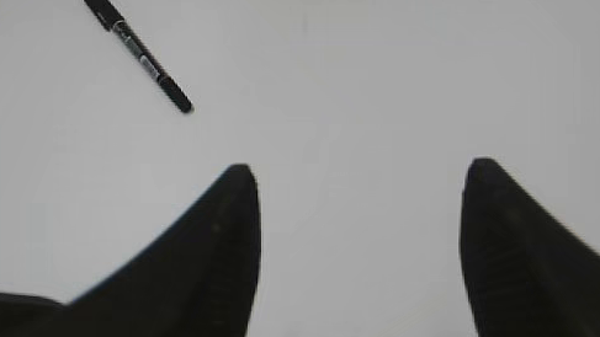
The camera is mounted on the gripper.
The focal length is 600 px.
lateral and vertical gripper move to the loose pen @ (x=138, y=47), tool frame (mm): left by 149; down by 75
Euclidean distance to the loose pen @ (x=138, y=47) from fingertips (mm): 335
